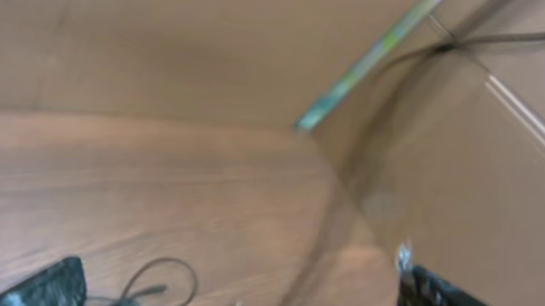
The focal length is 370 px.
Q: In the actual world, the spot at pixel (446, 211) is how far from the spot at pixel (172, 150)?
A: Straight line: 24.6 inches.
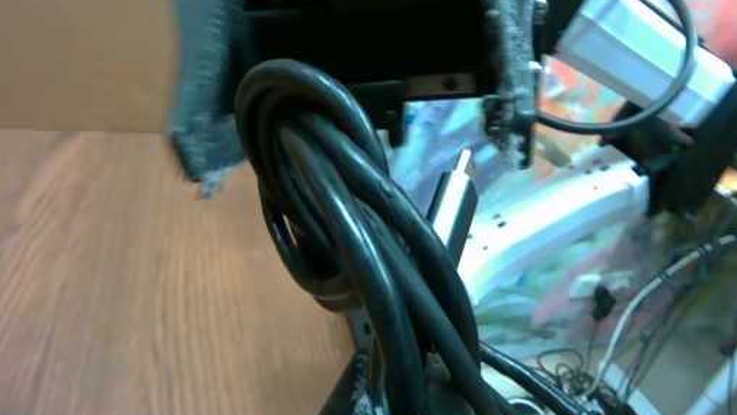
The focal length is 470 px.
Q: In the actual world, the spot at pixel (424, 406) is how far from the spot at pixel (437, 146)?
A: Straight line: 37.8 inches.
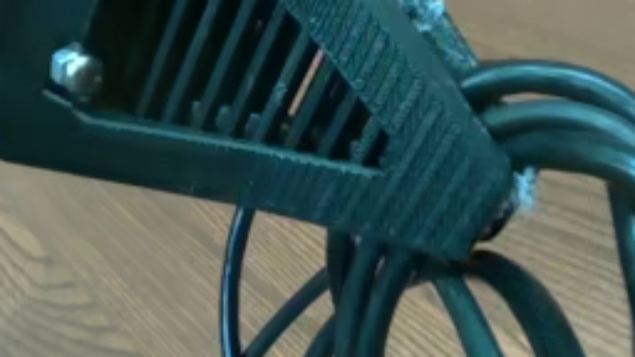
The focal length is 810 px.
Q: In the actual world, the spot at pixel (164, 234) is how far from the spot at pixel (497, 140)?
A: Straight line: 19.7 inches.
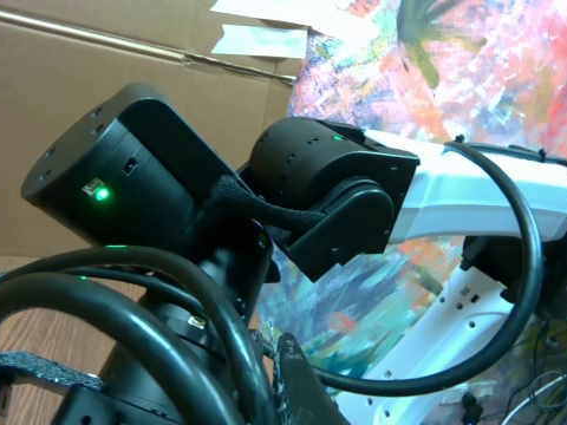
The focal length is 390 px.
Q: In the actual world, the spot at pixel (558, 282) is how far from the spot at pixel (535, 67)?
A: Straight line: 31.6 inches.
